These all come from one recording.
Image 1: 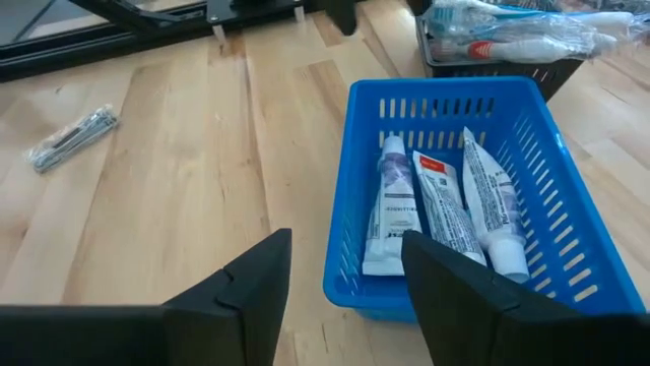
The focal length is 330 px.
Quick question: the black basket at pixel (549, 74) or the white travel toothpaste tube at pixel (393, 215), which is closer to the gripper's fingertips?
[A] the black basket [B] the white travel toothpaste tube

[B]

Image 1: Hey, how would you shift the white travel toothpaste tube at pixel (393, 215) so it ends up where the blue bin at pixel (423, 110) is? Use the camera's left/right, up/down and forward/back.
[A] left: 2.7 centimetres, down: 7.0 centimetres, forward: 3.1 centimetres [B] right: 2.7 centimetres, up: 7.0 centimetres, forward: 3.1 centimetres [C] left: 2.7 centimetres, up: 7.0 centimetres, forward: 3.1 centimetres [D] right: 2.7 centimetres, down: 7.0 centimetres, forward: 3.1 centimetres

[B]

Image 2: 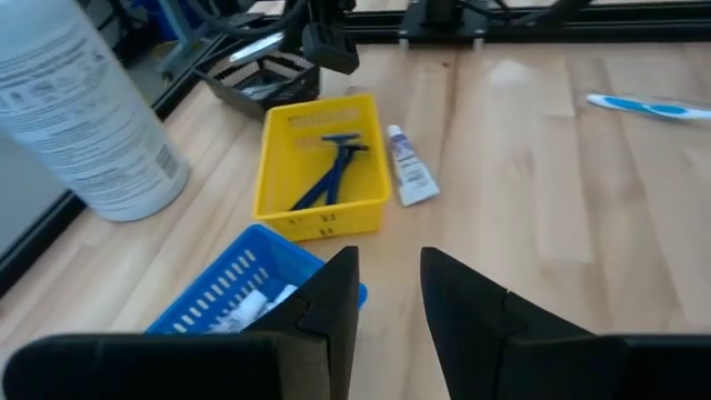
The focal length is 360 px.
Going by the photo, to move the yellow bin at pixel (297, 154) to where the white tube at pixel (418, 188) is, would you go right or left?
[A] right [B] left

[A]

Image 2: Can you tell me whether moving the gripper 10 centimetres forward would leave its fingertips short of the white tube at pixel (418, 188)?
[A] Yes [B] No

[A]

